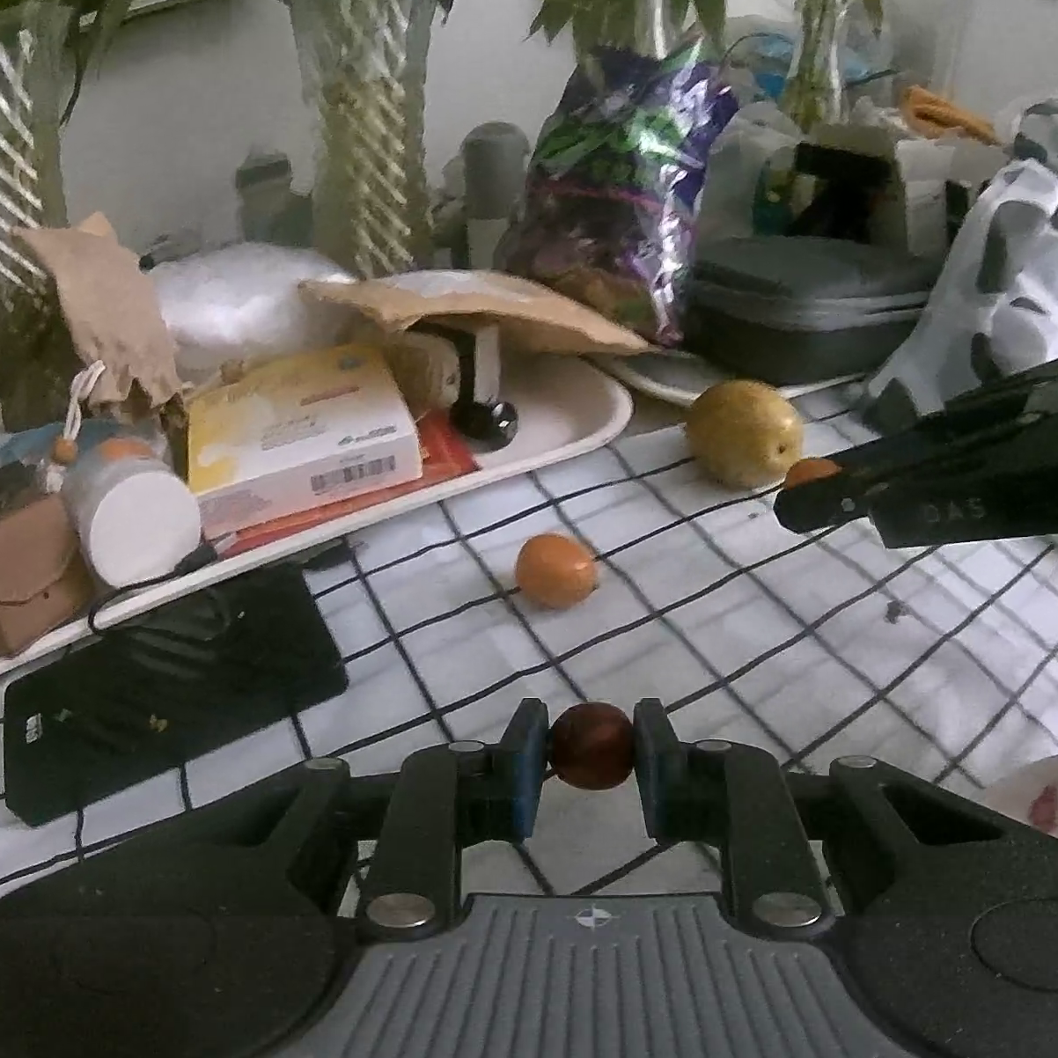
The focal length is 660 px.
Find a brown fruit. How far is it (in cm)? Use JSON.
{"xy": [589, 740], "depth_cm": 13.6}
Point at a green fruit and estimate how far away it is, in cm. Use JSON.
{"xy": [740, 426], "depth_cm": 28.9}
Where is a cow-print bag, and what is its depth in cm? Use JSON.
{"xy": [1039, 279], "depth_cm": 34.3}
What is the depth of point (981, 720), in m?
0.21
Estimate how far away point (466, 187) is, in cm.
64.8
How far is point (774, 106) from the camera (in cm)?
52.3
